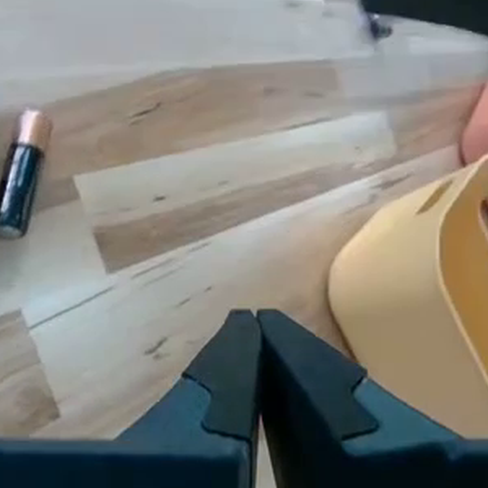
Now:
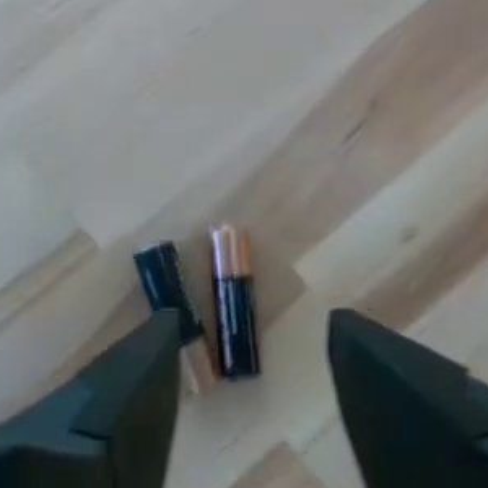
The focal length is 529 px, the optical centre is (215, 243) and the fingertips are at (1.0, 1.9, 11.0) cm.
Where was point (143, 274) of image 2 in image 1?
out of view
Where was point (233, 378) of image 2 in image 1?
out of view
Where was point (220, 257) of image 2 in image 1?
[24, 130]
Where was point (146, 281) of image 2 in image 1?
out of view
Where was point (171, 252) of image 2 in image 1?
out of view
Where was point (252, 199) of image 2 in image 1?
[57, 117]
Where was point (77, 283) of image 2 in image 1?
out of view
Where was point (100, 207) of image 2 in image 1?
out of view
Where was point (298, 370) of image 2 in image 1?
[53, 256]
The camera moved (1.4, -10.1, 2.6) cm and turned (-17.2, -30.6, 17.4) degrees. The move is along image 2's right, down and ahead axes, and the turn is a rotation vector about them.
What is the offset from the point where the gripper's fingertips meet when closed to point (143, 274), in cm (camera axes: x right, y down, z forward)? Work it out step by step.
In image 1: out of view, so can't triangulate
Depth by eye ≈ 16.8 cm
Right of the camera = (x − centre x) × depth / focal length = (143 − 215) × 16.8 / 529 = -2.3 cm
Down from the camera = (y − centre y) × depth / focal length = (274 − 243) × 16.8 / 529 = 1.0 cm
Offset = (right, down, depth) − fingertips = (-2.3, 1.0, 16.8) − (1.0, 1.9, 11.0) = (-3.3, -0.9, 5.8) cm
Would the fingertips close on that exact spot? no
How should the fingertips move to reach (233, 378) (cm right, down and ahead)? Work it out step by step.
In image 1: out of view, so can't triangulate
Depth by eye ≈ 17.2 cm
Right of the camera = (x − centre x) × depth / focal length = (233 − 215) × 17.2 / 529 = 0.6 cm
Down from the camera = (y − centre y) × depth / focal length = (378 − 243) × 17.2 / 529 = 4.4 cm
Offset = (right, down, depth) − fingertips = (0.6, 4.4, 17.2) − (1.0, 1.9, 11.0) = (-0.4, 2.5, 6.2) cm
Would the fingertips close on that exact spot? no
